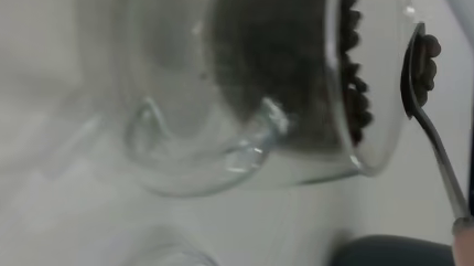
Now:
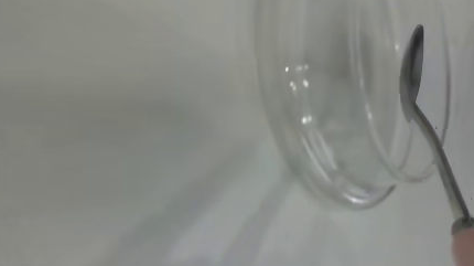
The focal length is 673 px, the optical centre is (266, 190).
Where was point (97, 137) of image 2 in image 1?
out of view
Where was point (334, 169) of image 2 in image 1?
out of view
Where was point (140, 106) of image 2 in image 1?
out of view
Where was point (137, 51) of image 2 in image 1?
out of view
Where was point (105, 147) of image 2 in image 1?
out of view
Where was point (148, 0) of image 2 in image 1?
out of view
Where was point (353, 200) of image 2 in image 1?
out of view
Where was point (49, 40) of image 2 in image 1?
out of view
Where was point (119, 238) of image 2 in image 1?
out of view
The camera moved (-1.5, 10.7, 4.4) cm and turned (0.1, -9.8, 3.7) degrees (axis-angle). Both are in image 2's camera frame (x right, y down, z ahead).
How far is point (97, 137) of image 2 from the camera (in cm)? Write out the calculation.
Same point in image 1: out of view, so can't triangulate
Depth by eye: about 13.4 cm
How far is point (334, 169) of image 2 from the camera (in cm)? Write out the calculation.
Same point in image 1: out of view, so can't triangulate
Depth by eye: about 21.2 cm
